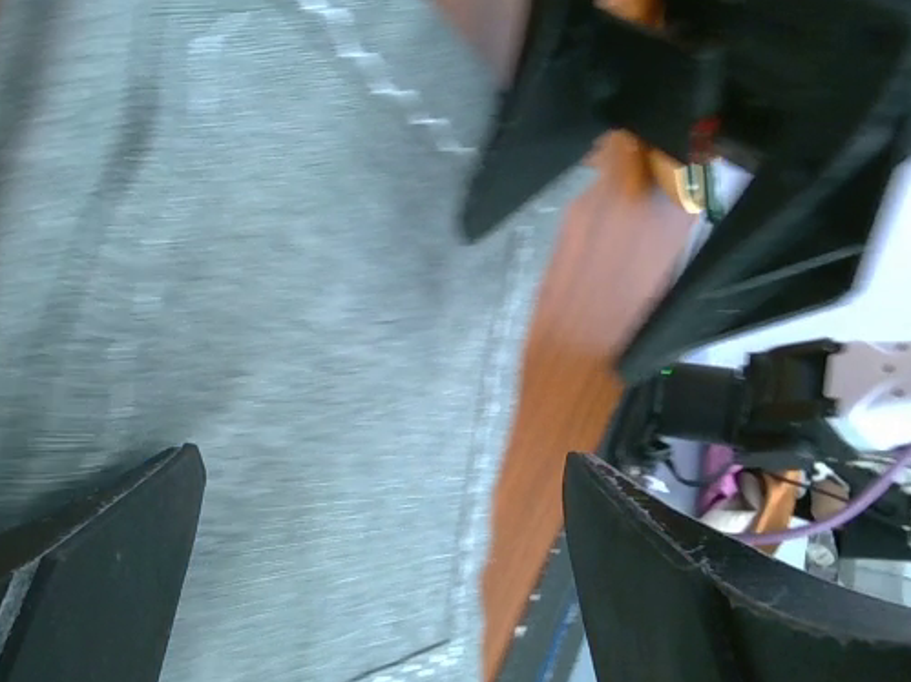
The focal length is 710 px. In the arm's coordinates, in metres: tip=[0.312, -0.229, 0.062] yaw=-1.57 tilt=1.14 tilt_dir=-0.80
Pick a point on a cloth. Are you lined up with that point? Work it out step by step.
Cloth: at (194, 241)
Going straight down, the gripper lands at: (218, 430)
Gap right in the image ≈ -0.006 m
Gap up in the image ≈ 0.045 m
Image right, in the arm's axes = (cos(yaw), sin(yaw)) = (cos(-1.57), sin(-1.57)) = (0.001, -1.000)
Image up, in the arm's axes = (-sin(yaw), cos(yaw)) = (1.000, 0.001)
Move = gap right × image right + gap up × image up = -0.006 × (0.001, -1.000) + 0.045 × (1.000, 0.001) = (0.045, 0.006) m
New position = tip + move = (0.312, -0.229) + (0.045, 0.006) = (0.357, -0.223) m
Length of the move = √(0.045² + 0.006²) = 0.045 m
Lined up (within 0.02 m)? 0.045 ≥ 0.02, so no
